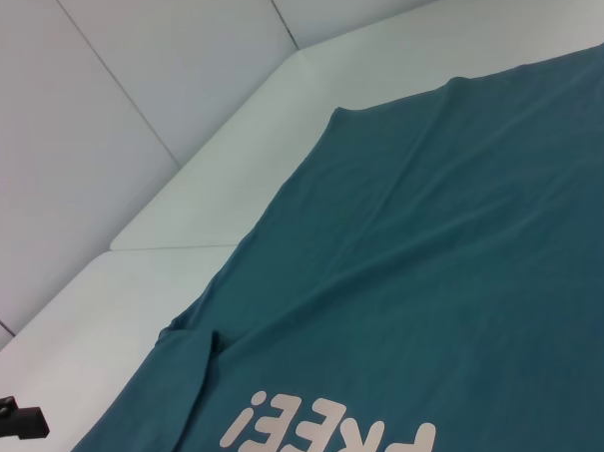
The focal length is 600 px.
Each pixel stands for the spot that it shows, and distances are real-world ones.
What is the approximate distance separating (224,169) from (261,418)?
0.555 m

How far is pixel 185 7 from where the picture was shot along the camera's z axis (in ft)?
3.616

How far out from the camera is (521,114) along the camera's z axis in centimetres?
60.5

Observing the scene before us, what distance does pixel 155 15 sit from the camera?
3.484 ft

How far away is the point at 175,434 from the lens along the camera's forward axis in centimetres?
49.6

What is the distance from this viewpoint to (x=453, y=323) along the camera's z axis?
434 millimetres

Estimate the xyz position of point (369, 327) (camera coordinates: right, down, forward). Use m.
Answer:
(0.054, 0.081, 0.479)

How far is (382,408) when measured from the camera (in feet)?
1.340

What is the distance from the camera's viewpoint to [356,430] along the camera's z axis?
40.6 cm

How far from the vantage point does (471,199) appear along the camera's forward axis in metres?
0.540

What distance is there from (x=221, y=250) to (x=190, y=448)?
0.972 feet

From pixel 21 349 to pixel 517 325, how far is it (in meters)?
0.672

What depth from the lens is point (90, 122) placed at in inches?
38.67

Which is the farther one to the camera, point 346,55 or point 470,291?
point 346,55

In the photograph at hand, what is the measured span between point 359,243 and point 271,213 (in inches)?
7.06

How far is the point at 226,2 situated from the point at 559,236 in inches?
35.40

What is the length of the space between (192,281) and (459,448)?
426 mm

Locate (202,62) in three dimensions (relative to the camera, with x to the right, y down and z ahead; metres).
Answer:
(-0.185, -0.303, 1.127)

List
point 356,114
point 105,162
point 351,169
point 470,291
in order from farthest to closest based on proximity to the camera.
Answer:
point 105,162 > point 356,114 > point 351,169 > point 470,291

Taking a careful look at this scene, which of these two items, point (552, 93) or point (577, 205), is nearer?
point (577, 205)

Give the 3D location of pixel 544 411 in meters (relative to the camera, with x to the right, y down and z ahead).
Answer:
(0.137, 0.105, 0.344)

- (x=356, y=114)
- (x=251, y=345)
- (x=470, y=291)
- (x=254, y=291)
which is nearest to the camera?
(x=470, y=291)

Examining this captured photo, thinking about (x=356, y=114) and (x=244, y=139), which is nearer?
(x=356, y=114)
